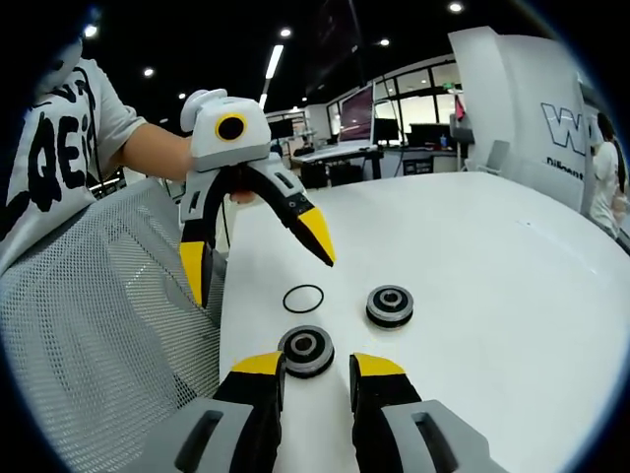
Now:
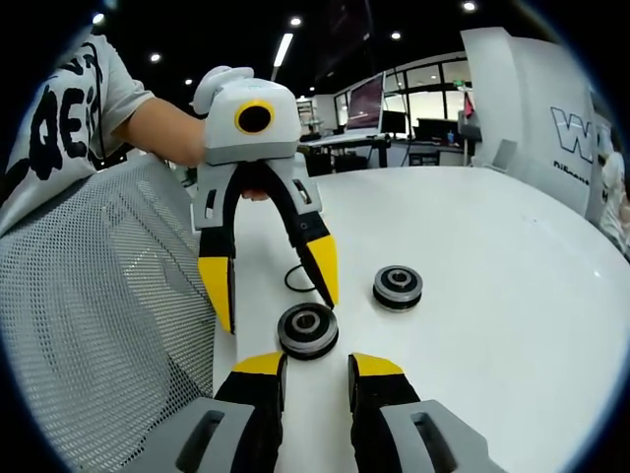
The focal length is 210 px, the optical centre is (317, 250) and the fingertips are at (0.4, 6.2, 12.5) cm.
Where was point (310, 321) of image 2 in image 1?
[307, 344]
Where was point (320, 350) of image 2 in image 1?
[317, 369]
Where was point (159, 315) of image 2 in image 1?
[163, 331]
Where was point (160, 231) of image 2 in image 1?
[160, 251]
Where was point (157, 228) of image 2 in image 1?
[156, 249]
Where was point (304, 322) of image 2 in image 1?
[302, 345]
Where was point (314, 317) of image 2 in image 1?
[311, 340]
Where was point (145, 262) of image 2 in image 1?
[145, 281]
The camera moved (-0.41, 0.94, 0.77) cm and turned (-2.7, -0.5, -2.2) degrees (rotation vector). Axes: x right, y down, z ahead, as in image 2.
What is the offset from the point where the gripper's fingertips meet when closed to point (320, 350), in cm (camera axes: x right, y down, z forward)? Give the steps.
Same point in image 1: (317, 369)
Lens distortion: too large to triangulate
Estimated depth ~ 12.6 cm
Right of the camera ~ 0.2 cm
Down from the camera ~ 6.5 cm
Offset = (right, down, depth) - fingertips = (0.2, 6.5, 12.6) - (0.4, 6.2, 12.5) = (-0.2, 0.3, 0.1) cm
Between the fingers? yes
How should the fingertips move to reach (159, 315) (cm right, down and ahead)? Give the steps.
Same point in image 1: (163, 331)
Lens distortion: too large to triangulate
Estimated depth ~ 13.7 cm
Right of the camera ~ -13.6 cm
Down from the camera ~ 5.6 cm
Offset = (right, down, depth) - fingertips = (-13.6, 5.6, 13.7) - (0.4, 6.2, 12.5) = (-14.0, -0.6, 1.2) cm
Between the fingers? no
